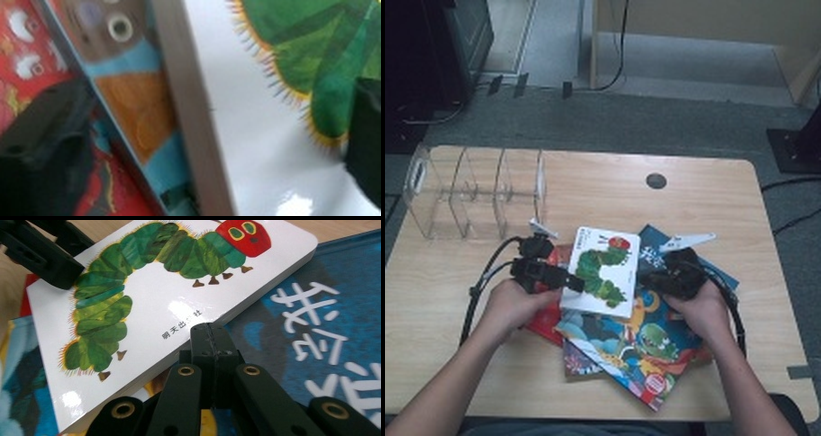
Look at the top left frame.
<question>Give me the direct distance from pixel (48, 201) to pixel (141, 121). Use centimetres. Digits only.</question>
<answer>4.0</answer>
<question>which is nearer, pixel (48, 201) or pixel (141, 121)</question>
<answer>pixel (48, 201)</answer>
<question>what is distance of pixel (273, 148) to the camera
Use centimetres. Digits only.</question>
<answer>9.6</answer>
